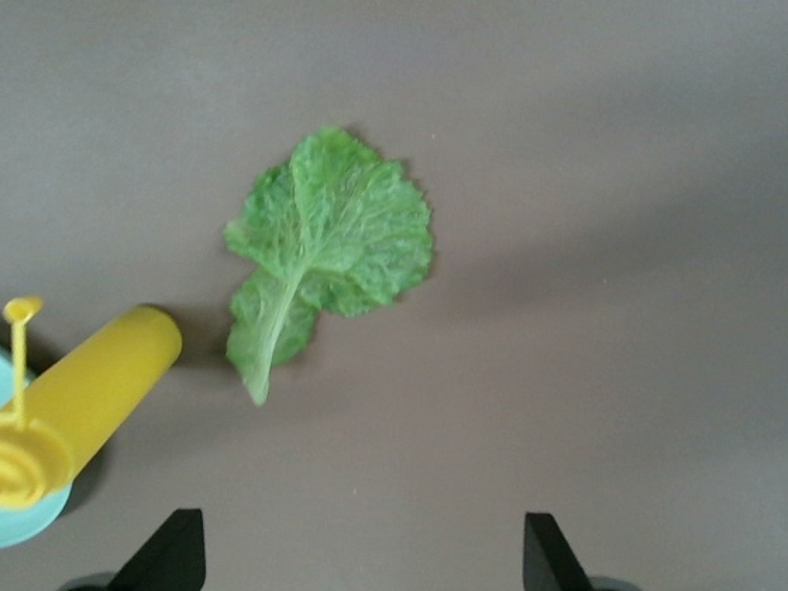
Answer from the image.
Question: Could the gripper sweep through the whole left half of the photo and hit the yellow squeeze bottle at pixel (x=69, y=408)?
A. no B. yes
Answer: B.

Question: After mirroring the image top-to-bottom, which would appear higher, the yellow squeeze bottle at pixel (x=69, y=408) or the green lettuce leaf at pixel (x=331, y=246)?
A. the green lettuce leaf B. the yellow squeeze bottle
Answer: B.

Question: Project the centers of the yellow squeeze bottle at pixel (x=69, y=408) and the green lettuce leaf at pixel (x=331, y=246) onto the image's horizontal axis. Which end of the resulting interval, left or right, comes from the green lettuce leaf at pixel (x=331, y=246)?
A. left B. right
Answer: B.

